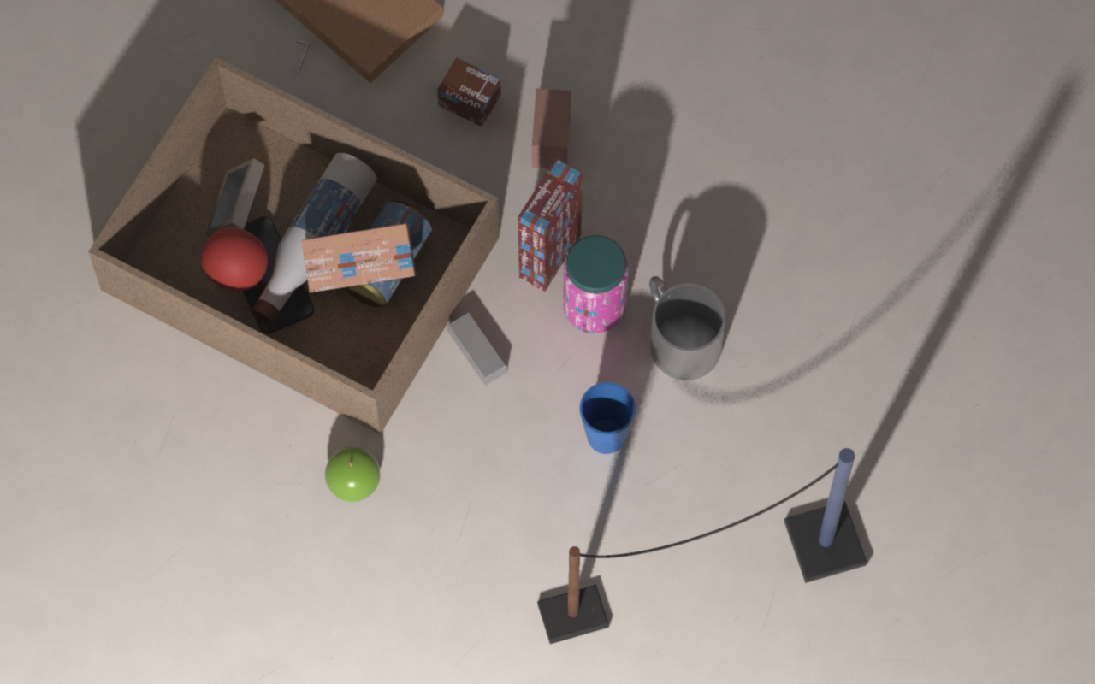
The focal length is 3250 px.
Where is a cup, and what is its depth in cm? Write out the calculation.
Location: (606, 415)
Endpoints: (600, 383), (619, 449)
Size in the image = sqrt((619 - 600)^2 + (449 - 383)^2) = 69 px
True size ≈ 8.4 cm
Distance = focal length * true size / size in the image = 3250 * 8.4 / 69 = 395.7 cm
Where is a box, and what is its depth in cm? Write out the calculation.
Location: (551, 126)
Endpoints: (548, 168), (554, 89)
Size in the image = sqrt((554 - 548)^2 + (168 - 89)^2) = 79 px
True size ≈ 9.9 cm
Distance = focal length * true size / size in the image = 3250 * 9.9 / 79 = 407.3 cm
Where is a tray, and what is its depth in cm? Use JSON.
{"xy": [235, 197], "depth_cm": 405.1}
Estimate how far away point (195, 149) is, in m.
4.098
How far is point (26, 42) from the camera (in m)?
4.171
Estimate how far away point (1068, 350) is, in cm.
401.2
